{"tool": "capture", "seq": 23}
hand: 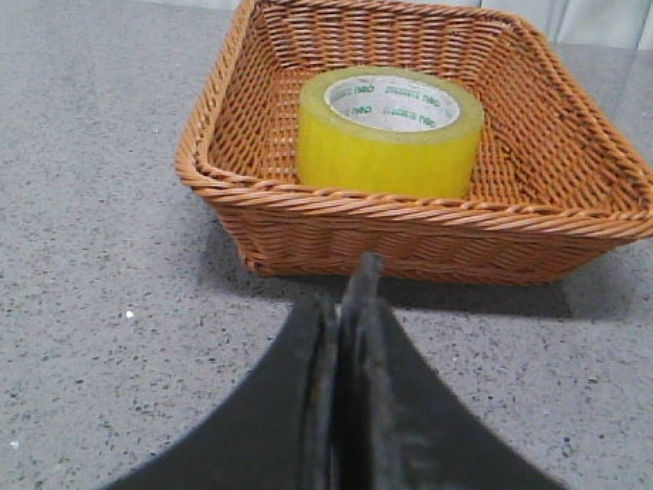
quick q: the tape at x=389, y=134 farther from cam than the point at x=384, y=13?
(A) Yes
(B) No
B
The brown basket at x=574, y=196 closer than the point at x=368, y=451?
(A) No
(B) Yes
A
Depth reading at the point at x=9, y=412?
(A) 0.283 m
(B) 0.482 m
A
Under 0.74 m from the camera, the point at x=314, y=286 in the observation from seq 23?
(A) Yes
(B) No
A
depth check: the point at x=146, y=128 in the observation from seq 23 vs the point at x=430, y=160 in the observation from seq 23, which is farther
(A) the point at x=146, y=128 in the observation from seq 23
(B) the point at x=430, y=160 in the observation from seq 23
A
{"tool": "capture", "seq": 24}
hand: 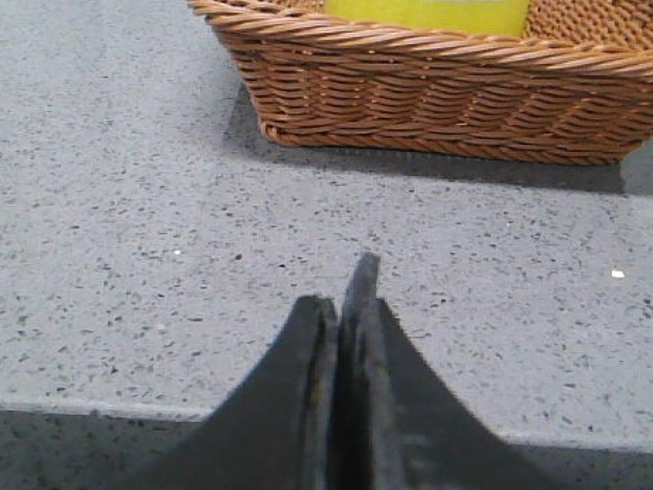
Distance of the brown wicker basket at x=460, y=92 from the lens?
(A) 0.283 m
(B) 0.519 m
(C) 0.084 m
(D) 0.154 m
A
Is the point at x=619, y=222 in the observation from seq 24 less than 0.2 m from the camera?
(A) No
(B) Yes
A
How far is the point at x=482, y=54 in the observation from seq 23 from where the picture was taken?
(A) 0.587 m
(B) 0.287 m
A
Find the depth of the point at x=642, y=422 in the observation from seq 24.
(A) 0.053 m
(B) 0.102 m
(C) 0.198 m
C
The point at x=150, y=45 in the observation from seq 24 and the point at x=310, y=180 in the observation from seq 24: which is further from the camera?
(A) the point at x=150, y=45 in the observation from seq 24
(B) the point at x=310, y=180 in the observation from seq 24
A
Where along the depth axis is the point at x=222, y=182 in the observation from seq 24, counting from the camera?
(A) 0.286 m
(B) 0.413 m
A
